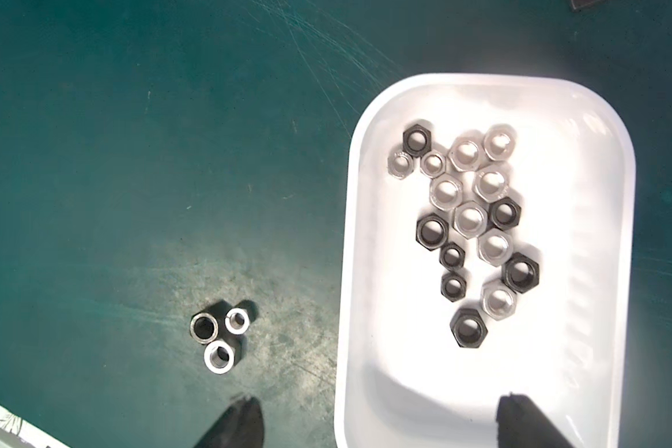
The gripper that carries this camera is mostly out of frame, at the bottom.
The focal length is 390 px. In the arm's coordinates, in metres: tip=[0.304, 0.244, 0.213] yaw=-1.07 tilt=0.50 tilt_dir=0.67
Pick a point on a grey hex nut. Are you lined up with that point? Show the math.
Grey hex nut: pixel (430, 223)
Spot straight below the gripper: (394, 294)
Error right in the picture ≈ 0.026 m
Error up in the picture ≈ 0.050 m
Picture right, in the arm's axes = (cos(yaw), sin(yaw)) = (cos(-1.07), sin(-1.07)) = (0.480, -0.877)
Picture up, in the arm's axes = (-sin(yaw), cos(yaw)) = (0.877, 0.480)
Move = error right · picture right + error up · picture up = 0.026 · (0.480, -0.877) + 0.050 · (0.877, 0.480) = (0.056, 0.001) m
New position = tip + move = (0.304, 0.244) + (0.056, 0.001) = (0.360, 0.245) m
Length of the move = √(0.056² + 0.001²) = 0.056 m
Lined up (within 0.02 m)? 0.056 ≥ 0.02, so no
